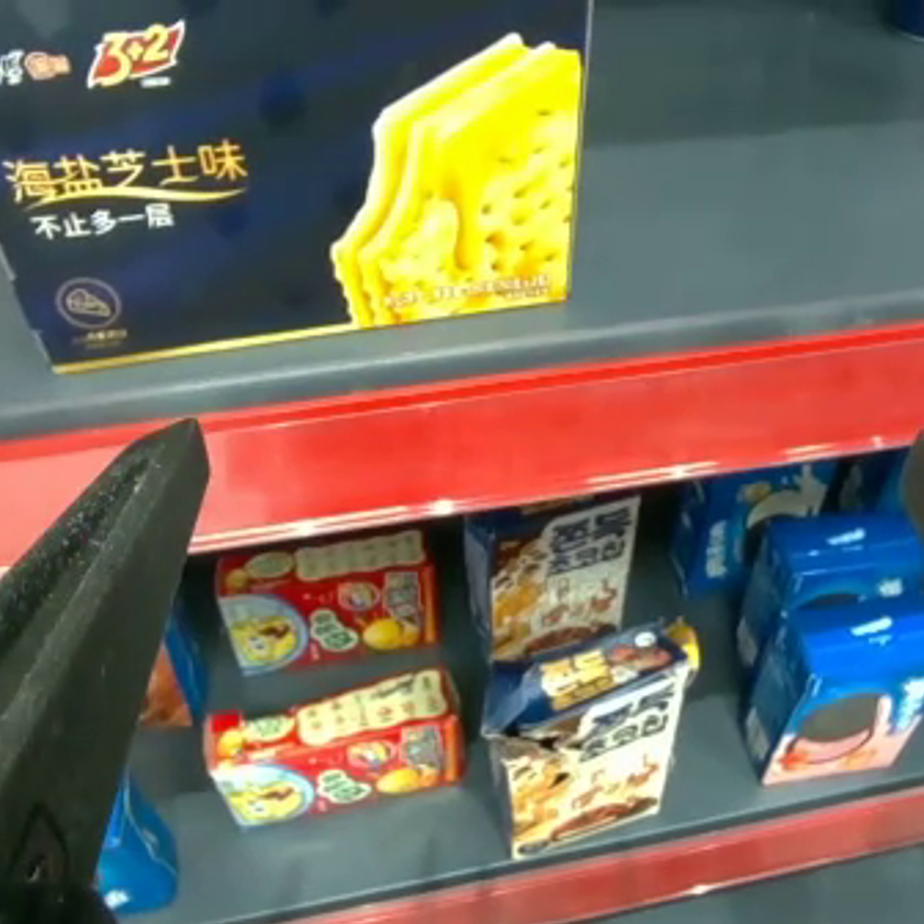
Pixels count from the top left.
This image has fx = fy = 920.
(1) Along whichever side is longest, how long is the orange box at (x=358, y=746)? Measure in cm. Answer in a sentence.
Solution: It measures roughly 14.6cm.
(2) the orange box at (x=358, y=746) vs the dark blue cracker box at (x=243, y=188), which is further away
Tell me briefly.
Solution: The orange box.
